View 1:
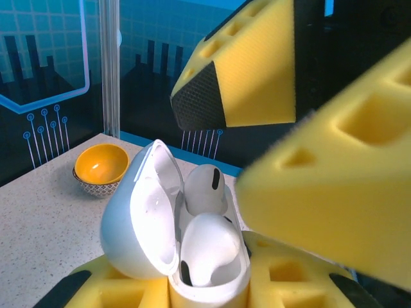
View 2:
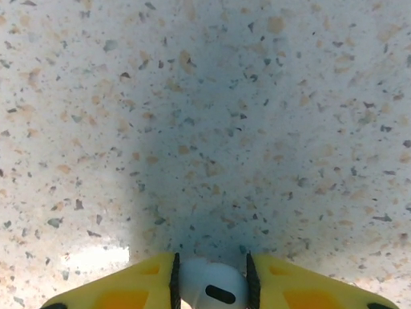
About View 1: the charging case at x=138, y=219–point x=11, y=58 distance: 24.0 in
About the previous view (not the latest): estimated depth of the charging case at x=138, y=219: 2.1 in
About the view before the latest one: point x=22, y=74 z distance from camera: 20.4 in
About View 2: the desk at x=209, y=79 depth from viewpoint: 3.2 in
